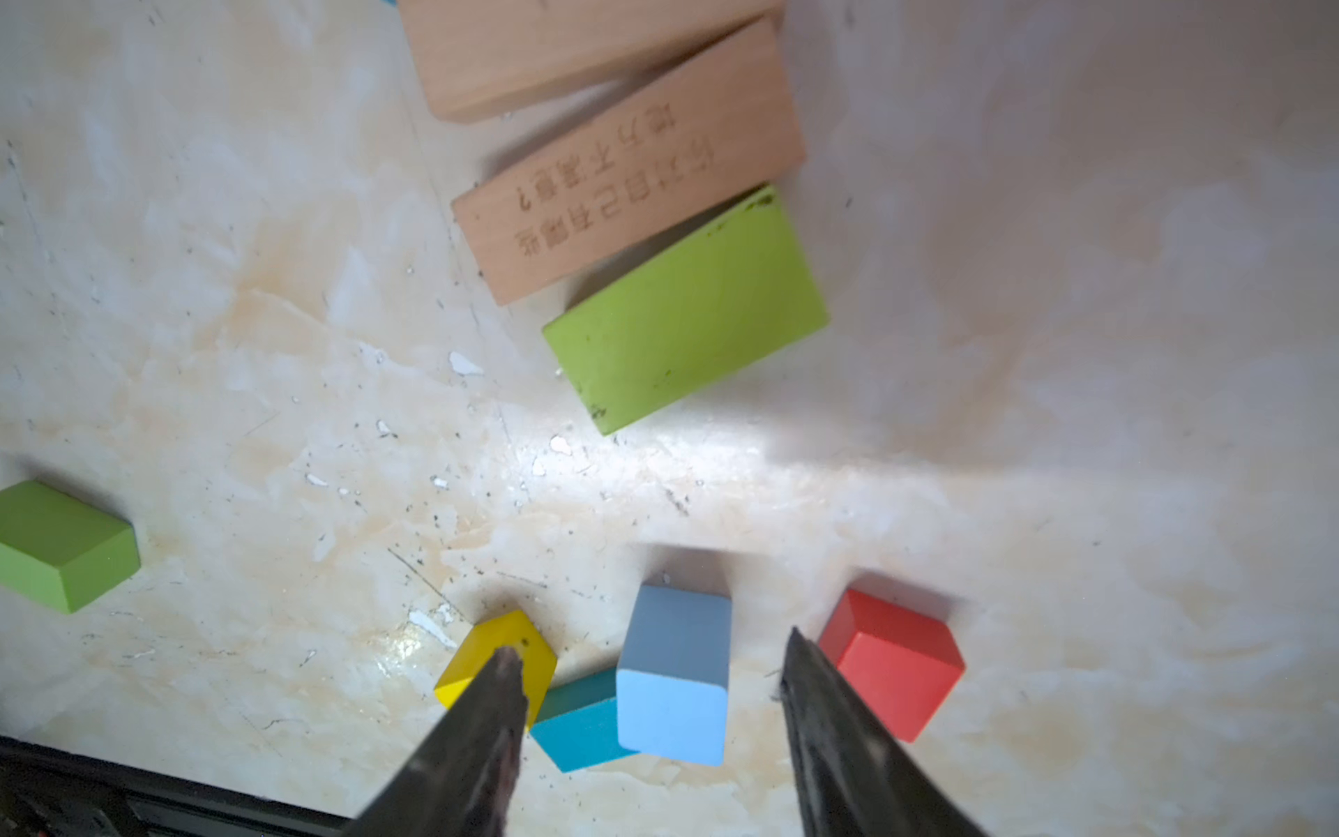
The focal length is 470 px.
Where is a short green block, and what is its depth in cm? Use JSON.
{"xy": [722, 298], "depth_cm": 10.5}
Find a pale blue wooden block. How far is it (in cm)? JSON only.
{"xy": [676, 646], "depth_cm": 13.0}
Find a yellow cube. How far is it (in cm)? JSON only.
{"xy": [513, 632], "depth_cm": 16.0}
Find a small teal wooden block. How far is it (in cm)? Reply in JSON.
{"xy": [574, 730], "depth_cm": 16.4}
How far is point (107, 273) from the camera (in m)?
0.15
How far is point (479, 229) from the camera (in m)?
0.11
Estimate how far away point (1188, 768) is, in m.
0.14
